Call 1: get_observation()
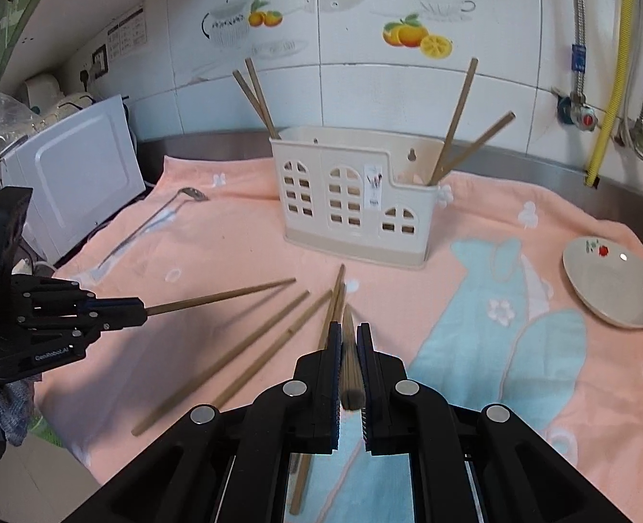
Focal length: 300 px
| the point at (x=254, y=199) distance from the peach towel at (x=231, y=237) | 11.3 centimeters |
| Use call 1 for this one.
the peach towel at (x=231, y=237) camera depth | 42.1 centimeters |
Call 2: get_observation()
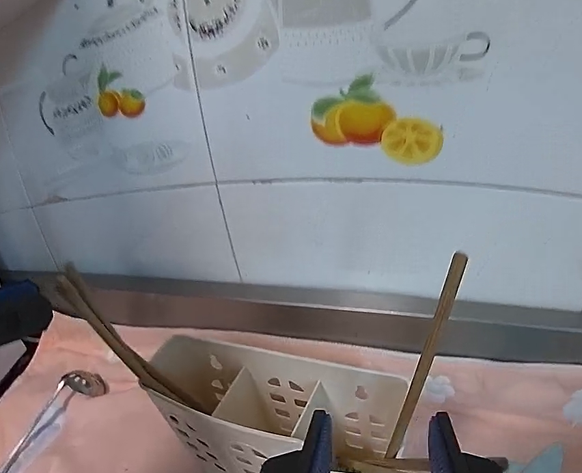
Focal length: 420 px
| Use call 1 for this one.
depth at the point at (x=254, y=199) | 50.5 centimeters |
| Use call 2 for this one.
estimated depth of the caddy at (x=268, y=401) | 31.7 centimeters |
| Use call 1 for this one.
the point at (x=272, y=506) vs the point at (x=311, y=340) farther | the point at (x=311, y=340) |
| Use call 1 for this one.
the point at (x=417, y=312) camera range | 29.3 centimeters |
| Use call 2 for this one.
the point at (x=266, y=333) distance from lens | 41.7 centimeters |
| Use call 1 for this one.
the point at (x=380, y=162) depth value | 27.5 centimeters |
